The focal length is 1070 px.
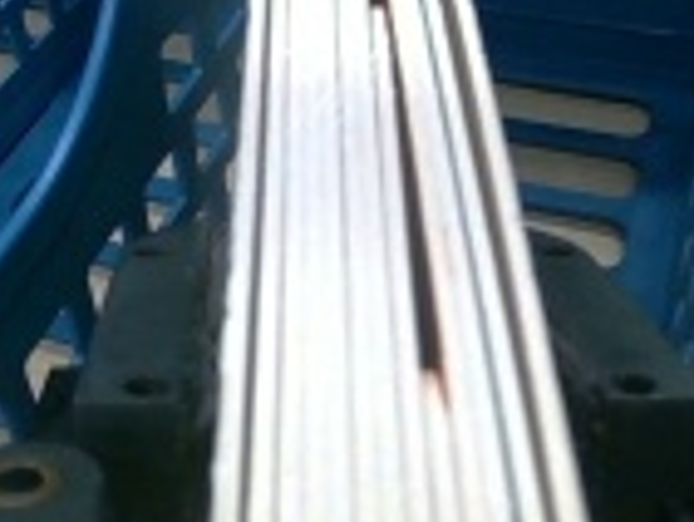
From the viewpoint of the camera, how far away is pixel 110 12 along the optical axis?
0.453 feet

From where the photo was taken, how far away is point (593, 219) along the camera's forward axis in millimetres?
253

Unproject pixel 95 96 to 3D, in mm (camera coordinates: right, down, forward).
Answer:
(-33, -22, 138)

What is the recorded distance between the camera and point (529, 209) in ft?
0.836

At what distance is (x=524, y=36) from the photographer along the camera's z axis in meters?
0.294

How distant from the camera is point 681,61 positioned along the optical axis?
0.940 ft

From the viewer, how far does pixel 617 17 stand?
0.948 ft

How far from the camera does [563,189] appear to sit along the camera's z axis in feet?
0.846

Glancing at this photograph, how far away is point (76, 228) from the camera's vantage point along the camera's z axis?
5.51 inches

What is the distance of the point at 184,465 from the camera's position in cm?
7.5
